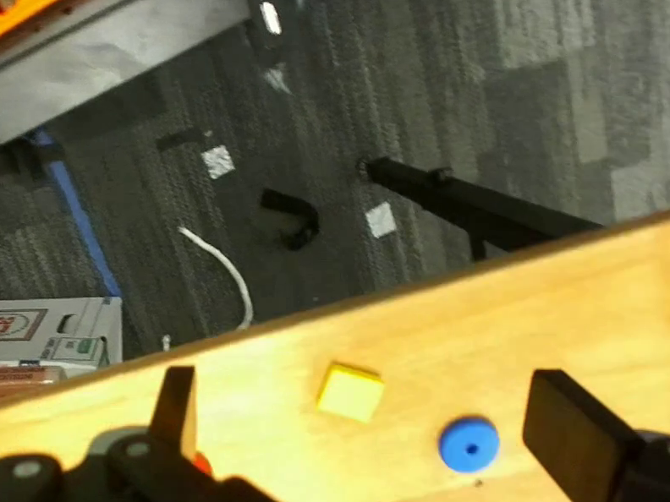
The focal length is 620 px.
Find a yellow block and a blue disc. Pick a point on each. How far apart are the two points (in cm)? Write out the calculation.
Yellow block: at (351, 393), depth ≈ 36.8 cm
Blue disc: at (463, 439), depth ≈ 38.5 cm
Offset in the image plane ≈ 7.8 cm
Depth offset = 38.5 - 36.8 = 1.7 cm
Straight-line distance = √(offset in the image plane² + depth offset²) = √(7.8² + 1.7²) = 8.0 cm
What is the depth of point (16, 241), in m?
1.242
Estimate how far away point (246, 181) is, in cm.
121.6
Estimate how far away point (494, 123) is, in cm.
119.9
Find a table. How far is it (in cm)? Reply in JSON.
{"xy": [652, 320], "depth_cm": 37.1}
